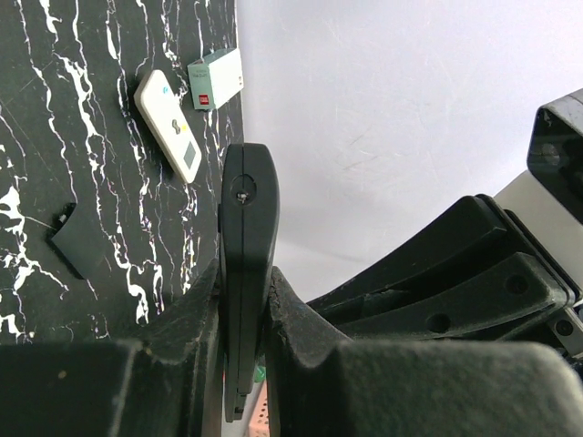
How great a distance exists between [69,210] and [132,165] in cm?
9.6

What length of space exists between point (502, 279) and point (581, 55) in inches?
24.49

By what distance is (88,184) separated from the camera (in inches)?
12.41

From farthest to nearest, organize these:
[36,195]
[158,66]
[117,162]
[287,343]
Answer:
[158,66], [117,162], [36,195], [287,343]

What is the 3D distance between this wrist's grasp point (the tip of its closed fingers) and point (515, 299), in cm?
10.3

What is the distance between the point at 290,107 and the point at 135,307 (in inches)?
18.93

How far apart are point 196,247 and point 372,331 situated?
39.7 centimetres

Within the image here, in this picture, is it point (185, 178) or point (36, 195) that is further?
point (185, 178)

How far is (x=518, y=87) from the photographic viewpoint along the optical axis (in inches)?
25.54

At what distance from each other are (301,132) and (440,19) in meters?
0.282

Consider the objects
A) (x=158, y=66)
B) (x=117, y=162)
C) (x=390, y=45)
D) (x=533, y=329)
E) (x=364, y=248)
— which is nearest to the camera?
(x=533, y=329)

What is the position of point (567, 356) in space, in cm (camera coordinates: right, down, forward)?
(10.6, 5.4, 16.2)

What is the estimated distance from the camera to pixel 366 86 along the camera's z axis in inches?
27.42

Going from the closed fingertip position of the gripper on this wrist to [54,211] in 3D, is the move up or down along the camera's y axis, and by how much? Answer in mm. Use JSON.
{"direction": "up", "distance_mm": 24}

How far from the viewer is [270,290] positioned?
0.358 feet

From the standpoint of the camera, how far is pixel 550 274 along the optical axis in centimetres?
16.2

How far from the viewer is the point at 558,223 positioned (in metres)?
0.178

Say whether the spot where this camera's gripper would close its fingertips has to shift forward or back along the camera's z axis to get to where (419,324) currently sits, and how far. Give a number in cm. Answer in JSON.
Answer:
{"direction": "forward", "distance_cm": 2.1}

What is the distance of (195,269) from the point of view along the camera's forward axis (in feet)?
1.749

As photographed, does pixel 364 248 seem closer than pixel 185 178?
No

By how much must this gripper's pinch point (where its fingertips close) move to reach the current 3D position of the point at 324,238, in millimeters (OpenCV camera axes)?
(83, 21, 674)

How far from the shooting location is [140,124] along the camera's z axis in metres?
0.384

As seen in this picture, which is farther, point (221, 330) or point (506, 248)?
point (506, 248)

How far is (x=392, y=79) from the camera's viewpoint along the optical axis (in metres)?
0.684

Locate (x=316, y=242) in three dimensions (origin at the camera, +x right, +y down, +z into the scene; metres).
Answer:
(0.049, 0.050, 0.831)

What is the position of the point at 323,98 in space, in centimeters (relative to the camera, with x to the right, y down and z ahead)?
(5.6, -21.5, 71.8)

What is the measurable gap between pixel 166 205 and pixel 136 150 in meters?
0.086
